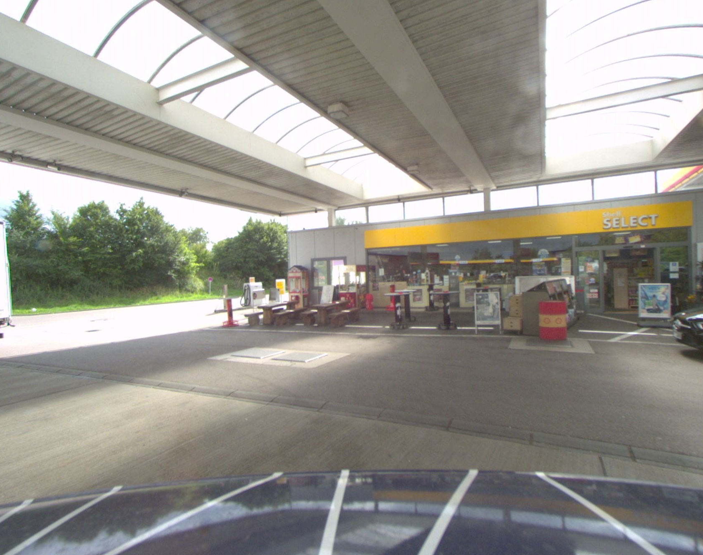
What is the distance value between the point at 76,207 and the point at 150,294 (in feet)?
28.6

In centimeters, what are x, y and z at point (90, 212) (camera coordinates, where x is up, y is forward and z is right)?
(505, 2927, -2041)

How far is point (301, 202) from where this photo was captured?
15.9 metres

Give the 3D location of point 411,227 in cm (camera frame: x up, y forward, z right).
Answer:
(213, 1646, 256)

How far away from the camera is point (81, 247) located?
28713 mm

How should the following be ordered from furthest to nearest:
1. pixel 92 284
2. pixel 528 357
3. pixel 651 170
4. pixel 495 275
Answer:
pixel 92 284
pixel 495 275
pixel 651 170
pixel 528 357

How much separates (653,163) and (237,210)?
51.4 ft

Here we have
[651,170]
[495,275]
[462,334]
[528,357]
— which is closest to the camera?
[528,357]

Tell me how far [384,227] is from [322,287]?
4.25 meters

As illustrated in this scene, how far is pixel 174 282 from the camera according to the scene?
111 ft

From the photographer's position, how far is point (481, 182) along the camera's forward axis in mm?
13396

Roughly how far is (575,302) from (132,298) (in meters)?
30.1

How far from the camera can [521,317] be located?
392 inches

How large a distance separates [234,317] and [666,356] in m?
15.9

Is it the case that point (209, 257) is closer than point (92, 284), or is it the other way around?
point (92, 284)

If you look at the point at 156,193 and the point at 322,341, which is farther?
the point at 156,193

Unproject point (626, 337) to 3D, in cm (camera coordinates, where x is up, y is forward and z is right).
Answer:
(-152, 959, 687)

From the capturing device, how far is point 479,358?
308 inches

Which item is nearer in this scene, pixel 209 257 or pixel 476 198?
pixel 476 198

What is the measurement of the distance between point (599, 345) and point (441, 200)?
907 cm

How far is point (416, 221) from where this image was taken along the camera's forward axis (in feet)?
53.5

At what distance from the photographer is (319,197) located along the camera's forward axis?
15.7 m

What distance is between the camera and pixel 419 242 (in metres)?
16.2
